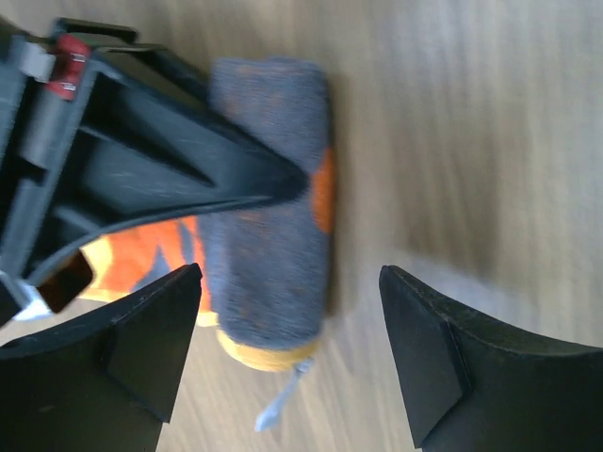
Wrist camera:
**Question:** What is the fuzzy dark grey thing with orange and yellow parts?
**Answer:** It looks like a folded or rolled piece of cloth.

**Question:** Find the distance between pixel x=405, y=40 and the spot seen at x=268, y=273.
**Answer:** 0.107 m

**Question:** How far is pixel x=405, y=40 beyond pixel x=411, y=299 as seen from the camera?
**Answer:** 0.028 m

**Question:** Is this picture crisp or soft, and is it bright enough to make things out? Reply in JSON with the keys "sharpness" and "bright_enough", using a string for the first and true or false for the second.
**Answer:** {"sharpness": "soft", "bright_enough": true}

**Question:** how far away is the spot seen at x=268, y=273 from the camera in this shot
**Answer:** 0.163 m

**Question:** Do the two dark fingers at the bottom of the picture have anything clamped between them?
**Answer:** No, the two fingers are spread apart and don't appear to be gripping anything.

